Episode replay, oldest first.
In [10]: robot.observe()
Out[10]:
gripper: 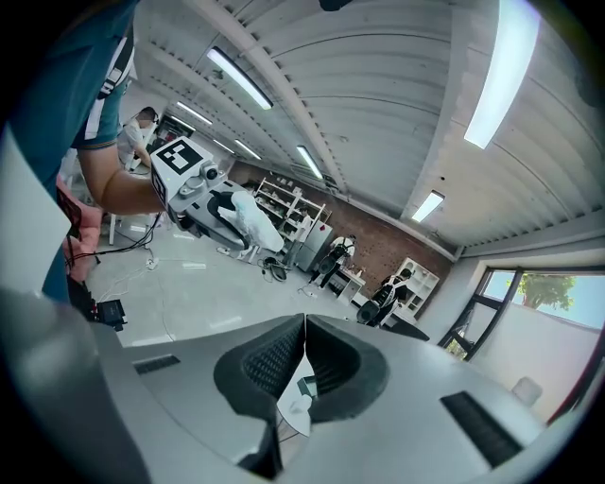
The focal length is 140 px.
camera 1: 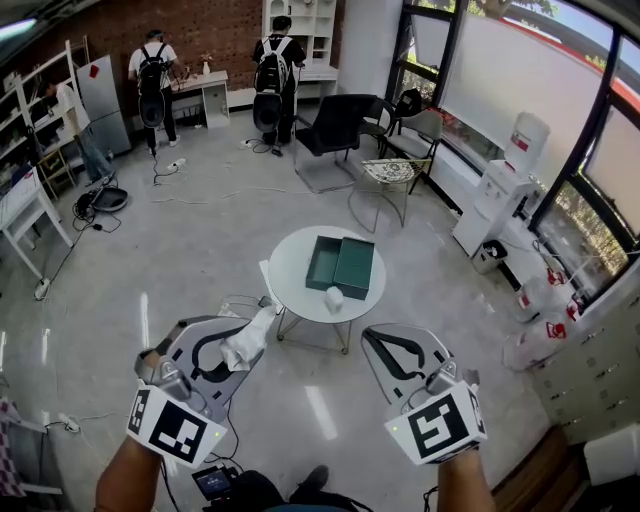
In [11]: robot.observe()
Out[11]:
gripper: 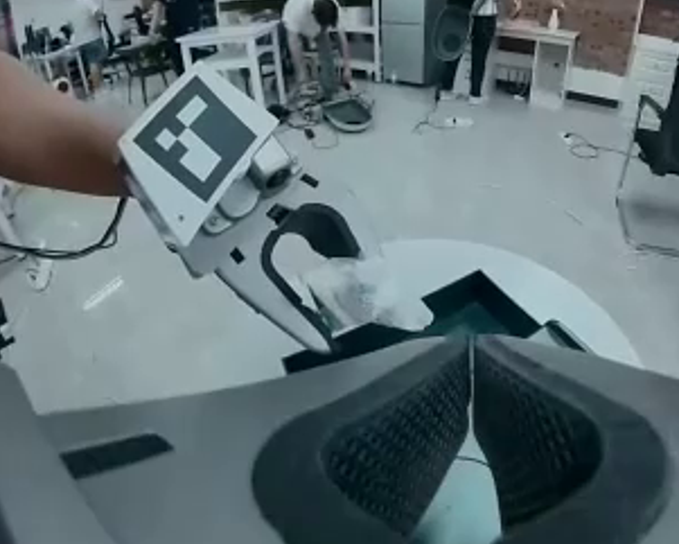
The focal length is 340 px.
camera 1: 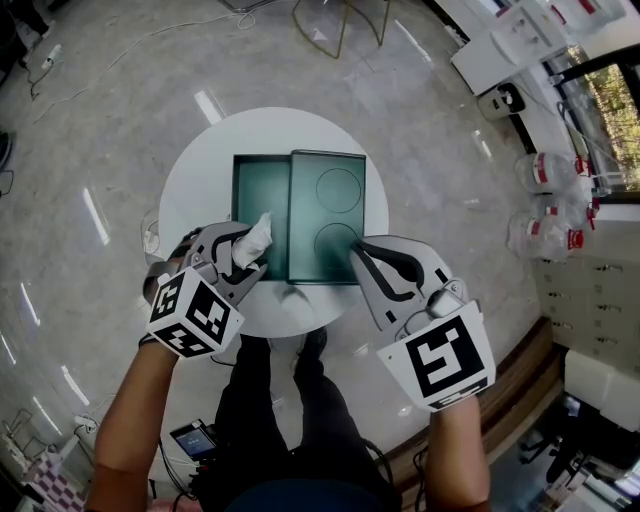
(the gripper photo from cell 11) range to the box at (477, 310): 0.4 metres.
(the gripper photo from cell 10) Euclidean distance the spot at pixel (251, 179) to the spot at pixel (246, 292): 5.7 metres.
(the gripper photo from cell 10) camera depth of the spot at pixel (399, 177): 2.3 metres.
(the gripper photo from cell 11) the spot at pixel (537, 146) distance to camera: 2.1 metres.
